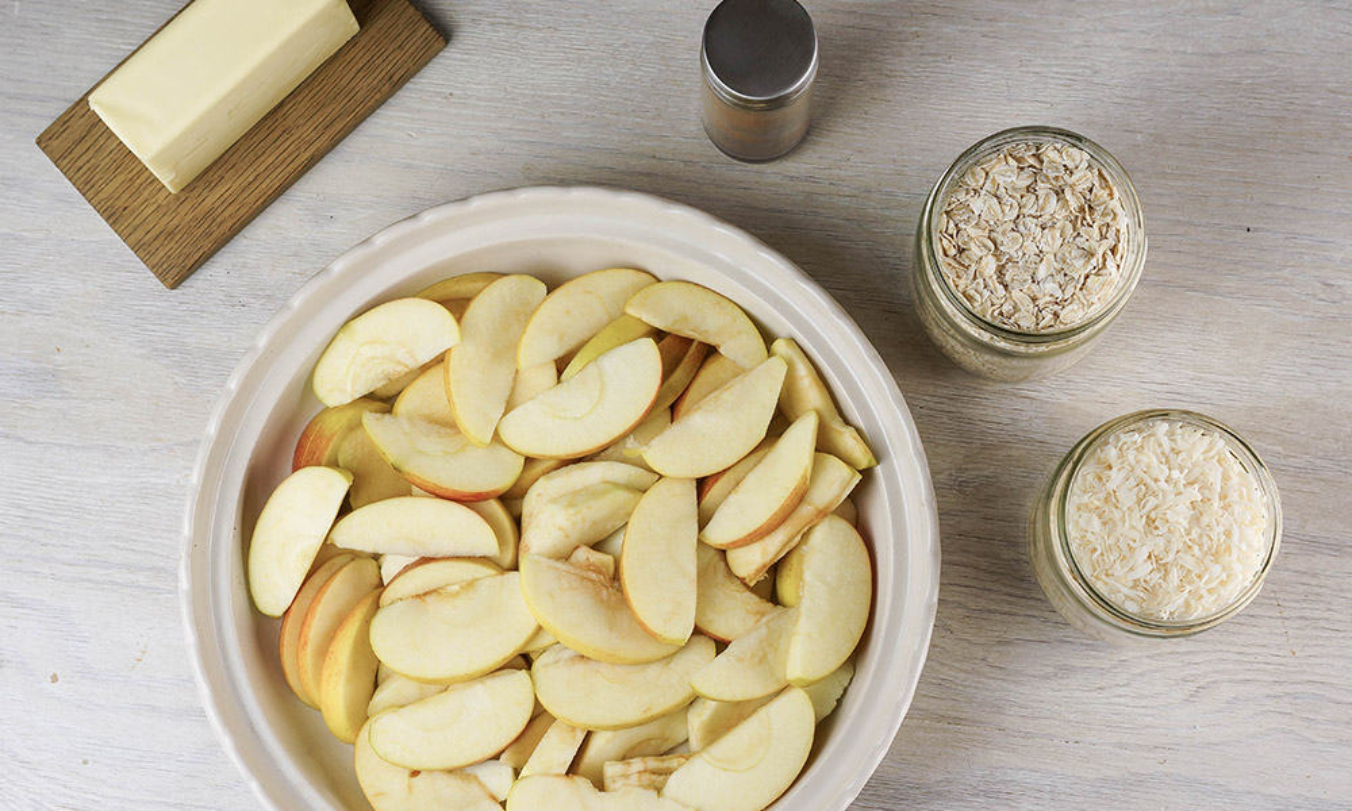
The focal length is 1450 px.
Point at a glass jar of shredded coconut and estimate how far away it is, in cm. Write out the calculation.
Location: (1156, 527)
Endpoints: (1037, 573), (1270, 481)
Size in pixels = √((1270 - 1037)² + (573 - 481)²) = 251 px
Physical size ≈ 9.2 cm
Distance from the camera = focal length · physical size / size in pixels = 1450 · 9.2 / 251 = 53.1 cm
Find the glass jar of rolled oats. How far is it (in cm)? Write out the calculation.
Location: (1028, 252)
Endpoints: (966, 368), (1084, 138)
Size in pixels = √((1084 - 966)² + (368 - 138)²) = 259 px
Physical size ≈ 9.6 cm
Distance from the camera = focal length · physical size / size in pixels = 1450 · 9.6 / 259 = 53.7 cm
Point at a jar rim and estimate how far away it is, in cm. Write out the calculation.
Location: (1122, 191)
Endpoints: (925, 202), (1144, 264)
Size in pixels = √((1144 - 925)² + (264 - 202)²) = 228 px
Physical size ≈ 8.5 cm
Distance from the camera = focal length · physical size / size in pixels = 1450 · 8.5 / 228 = 54.1 cm
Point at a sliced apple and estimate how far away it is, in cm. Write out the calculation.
Location: (617, 685)
Endpoints: (536, 694), (713, 658)
Size in pixels = √((713 - 536)² + (694 - 658)²) = 181 px
Physical size ≈ 6.8 cm
Distance from the camera = focal length · physical size / size in pixels = 1450 · 6.8 / 181 = 54.5 cm
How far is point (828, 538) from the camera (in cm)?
55.0
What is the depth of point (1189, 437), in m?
0.543
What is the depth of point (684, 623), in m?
0.540
